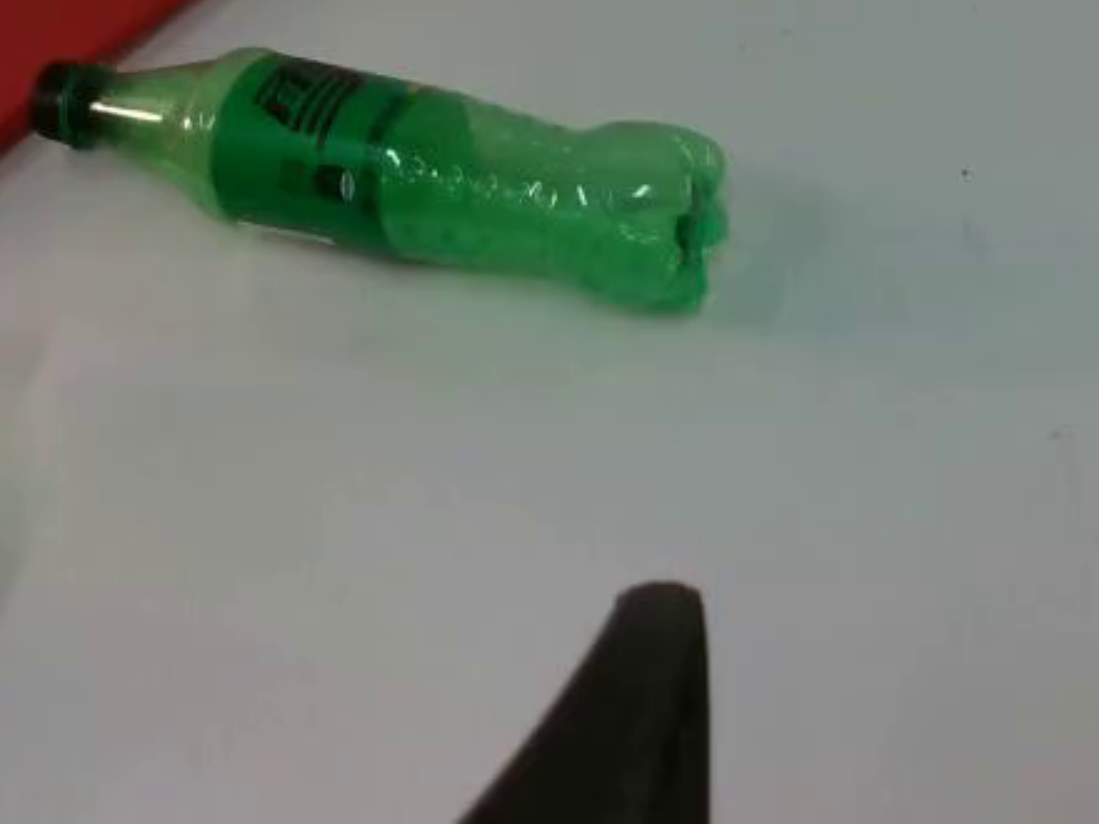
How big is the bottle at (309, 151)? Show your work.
True size ≈ 23.7 cm
Edges: (33, 100), (723, 229)
Size in pixels = √((723 - 33)² + (229 - 100)²) = 702 px
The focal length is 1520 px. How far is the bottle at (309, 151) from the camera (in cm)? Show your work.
Distance = focal length × true size / size in pixels = 1520 × 23.7 / 702 = 51.3 cm
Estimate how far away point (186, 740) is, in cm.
40.6
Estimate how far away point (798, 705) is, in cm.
40.4
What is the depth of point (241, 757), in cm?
40.2
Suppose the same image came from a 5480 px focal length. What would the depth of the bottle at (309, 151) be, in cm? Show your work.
Distance = focal length × true size / size in pixels = 5480 × 23.7 / 702 = 185.0 cm
